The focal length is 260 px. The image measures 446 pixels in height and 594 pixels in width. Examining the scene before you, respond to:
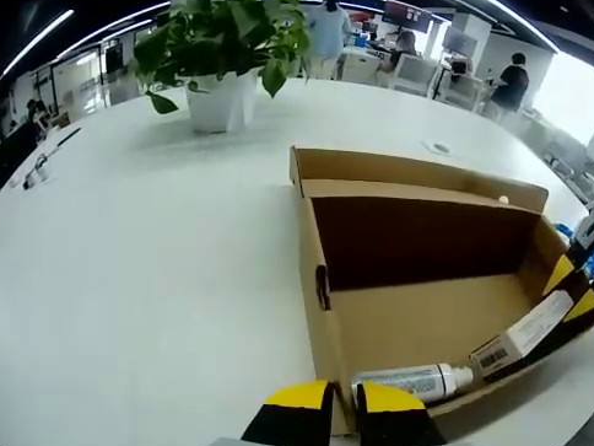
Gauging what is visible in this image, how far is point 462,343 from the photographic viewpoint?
184 mm

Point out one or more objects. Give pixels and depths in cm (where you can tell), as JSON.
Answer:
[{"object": "potted green plant", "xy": [228, 48]}, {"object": "table", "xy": [127, 262], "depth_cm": 25.1}, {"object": "open brown cardboard box", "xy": [420, 311], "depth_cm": 21.1}, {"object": "white capped tube", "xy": [414, 379], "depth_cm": 14.1}, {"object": "long white printed pack", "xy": [518, 336], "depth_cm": 12.7}]

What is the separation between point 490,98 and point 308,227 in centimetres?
385.7

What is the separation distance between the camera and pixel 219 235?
0.281 meters

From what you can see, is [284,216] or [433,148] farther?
[433,148]

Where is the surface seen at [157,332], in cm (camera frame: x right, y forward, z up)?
(-13.1, 19.5, -9.0)

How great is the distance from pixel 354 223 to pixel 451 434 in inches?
7.72

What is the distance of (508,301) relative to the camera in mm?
216

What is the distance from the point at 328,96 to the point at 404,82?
6.762 ft

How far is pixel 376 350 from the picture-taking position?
0.184m

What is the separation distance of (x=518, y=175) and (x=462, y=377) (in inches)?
25.49

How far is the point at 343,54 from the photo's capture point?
2.462 meters

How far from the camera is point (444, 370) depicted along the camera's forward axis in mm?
144

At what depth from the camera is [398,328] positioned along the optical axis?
0.651 ft

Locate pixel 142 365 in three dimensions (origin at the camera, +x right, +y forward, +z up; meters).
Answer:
(-0.141, 0.170, -0.112)

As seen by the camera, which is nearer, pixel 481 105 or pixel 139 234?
pixel 139 234

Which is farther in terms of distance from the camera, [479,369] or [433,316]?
[433,316]

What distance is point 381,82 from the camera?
2.436 meters
